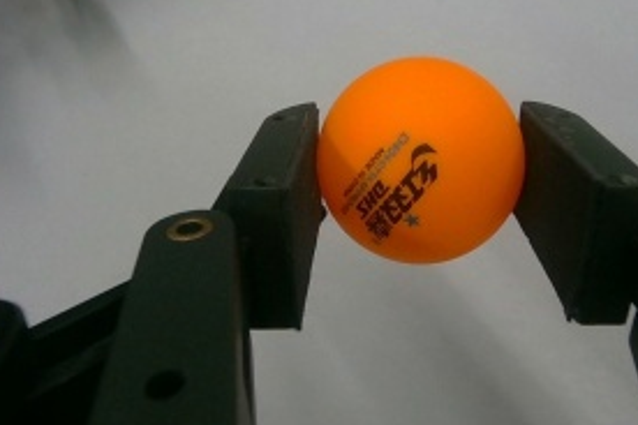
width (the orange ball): 1.5 in.
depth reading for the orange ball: 3.4 in.
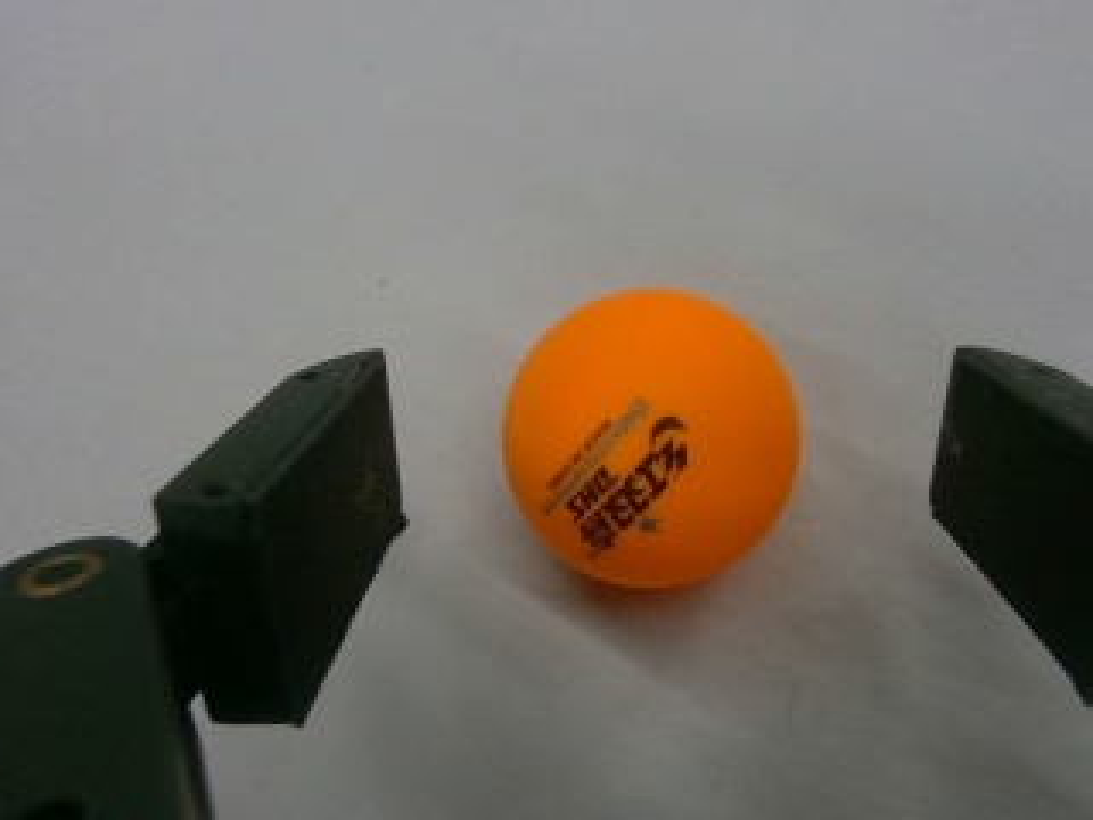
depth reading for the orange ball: 3.5 in.
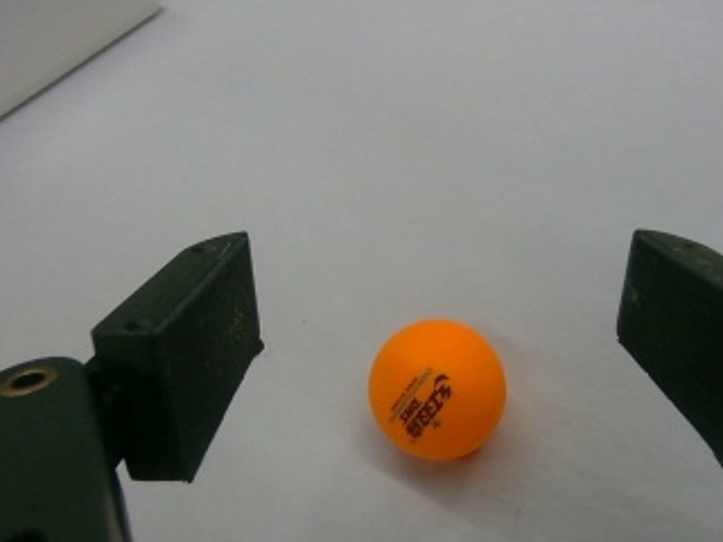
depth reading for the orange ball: 5.1 in.
